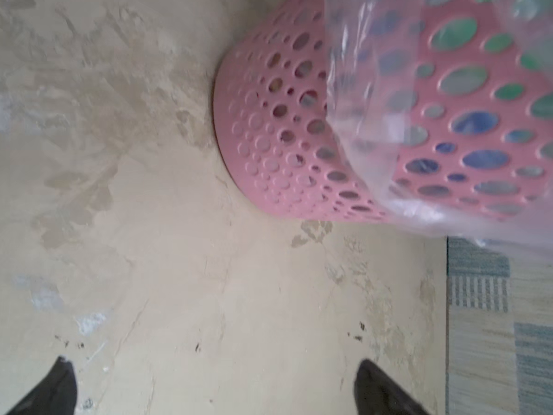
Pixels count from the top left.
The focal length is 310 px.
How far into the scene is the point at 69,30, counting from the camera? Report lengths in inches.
Approx. 8 inches.
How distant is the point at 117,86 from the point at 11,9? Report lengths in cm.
Approx. 8 centimetres.
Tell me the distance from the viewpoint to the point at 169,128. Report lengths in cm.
Approx. 27 centimetres.
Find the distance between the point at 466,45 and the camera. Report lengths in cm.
Approx. 15 centimetres.
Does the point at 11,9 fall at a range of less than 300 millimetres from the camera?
Yes.
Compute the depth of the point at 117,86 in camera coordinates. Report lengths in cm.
Approx. 23 centimetres.
